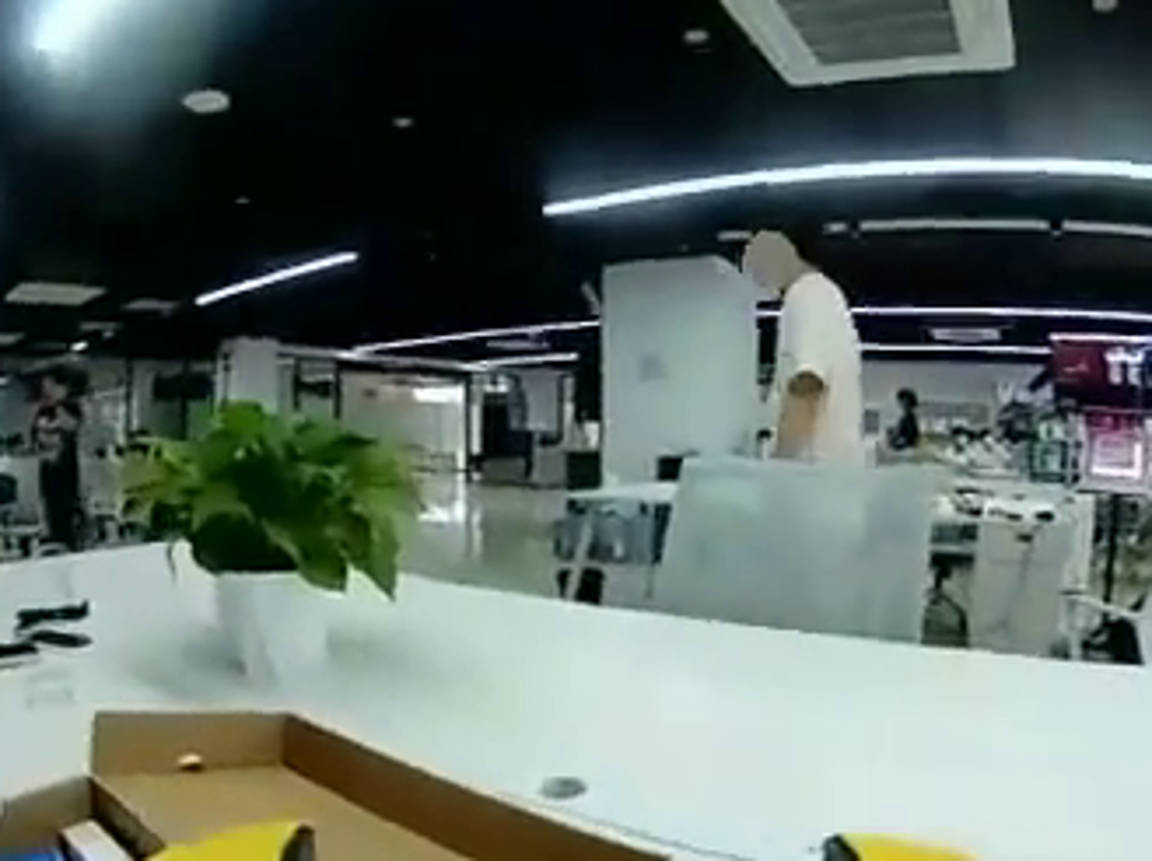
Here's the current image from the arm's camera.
Which side edge of the image does the square air vent seen at column 880, row 5 fail to be nearer to than the green plant seen at column 281, row 495, left or right?
Left

From the camera's view, which way should the square air vent seen at column 880, row 5 be slid if it is meant to get closer to the green plant seen at column 281, row 495 sideways: right or left?
Left

If the green plant seen at column 281, row 495 were put where the square air vent seen at column 880, row 5 is and the square air vent seen at column 880, row 5 where the green plant seen at column 281, row 495 is, would the square air vent seen at column 880, row 5 be moving toward the camera?
Yes

Measuring in pixels up from the bottom edge of the photo, is the green plant seen at column 281, row 495 at a greater height than the square air vent seen at column 880, row 5?
No

